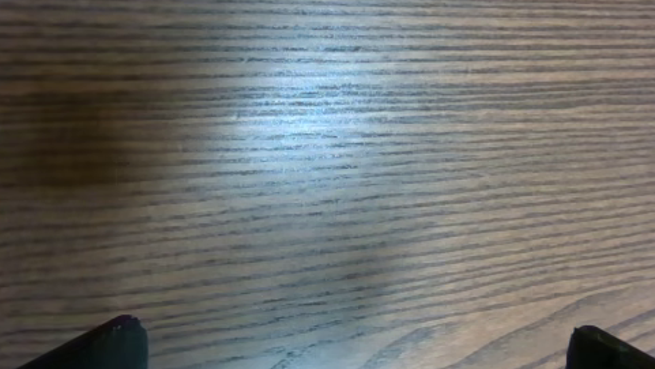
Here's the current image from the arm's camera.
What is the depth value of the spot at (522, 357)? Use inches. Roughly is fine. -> 7 in
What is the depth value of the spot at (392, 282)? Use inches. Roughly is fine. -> 6 in
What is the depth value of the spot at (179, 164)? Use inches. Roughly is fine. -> 5 in
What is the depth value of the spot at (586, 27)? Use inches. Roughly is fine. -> 7 in
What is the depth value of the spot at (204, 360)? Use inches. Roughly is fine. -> 6 in
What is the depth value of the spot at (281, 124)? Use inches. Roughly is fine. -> 6 in
